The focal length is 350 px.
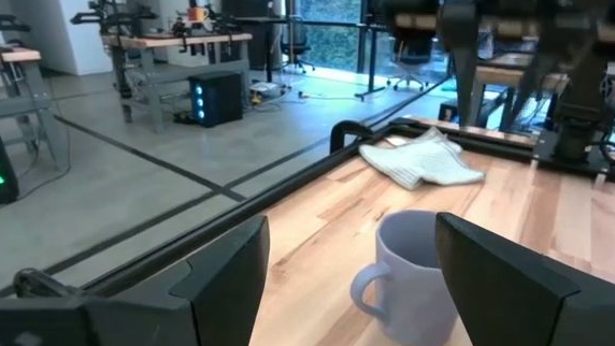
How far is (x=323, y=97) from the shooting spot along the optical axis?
14.574 ft

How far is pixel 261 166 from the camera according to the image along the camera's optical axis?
103.01 inches

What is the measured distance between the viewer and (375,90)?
187.58 inches

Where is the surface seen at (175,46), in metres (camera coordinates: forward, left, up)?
(3.041, 1.142, 1.099)

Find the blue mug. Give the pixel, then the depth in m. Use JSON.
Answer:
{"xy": [414, 282], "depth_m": 0.271}

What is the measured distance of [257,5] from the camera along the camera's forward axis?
385.1cm

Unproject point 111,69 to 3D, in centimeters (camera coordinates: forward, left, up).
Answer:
(530.8, 296.1, 157.0)

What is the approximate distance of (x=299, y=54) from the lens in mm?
5403

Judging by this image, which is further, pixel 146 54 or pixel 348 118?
pixel 348 118

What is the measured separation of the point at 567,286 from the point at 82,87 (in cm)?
581.0

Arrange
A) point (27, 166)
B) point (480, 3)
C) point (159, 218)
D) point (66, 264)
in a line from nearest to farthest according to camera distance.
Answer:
point (480, 3) → point (66, 264) → point (159, 218) → point (27, 166)

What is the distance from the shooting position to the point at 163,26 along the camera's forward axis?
3419mm

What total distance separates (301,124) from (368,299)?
3.17m

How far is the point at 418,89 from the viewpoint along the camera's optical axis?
4.60m

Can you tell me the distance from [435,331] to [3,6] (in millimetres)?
6630

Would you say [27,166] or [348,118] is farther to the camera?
[348,118]

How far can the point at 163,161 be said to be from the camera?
2668mm

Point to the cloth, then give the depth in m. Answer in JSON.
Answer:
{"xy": [423, 160], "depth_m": 0.647}

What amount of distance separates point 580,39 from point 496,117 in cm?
279.2
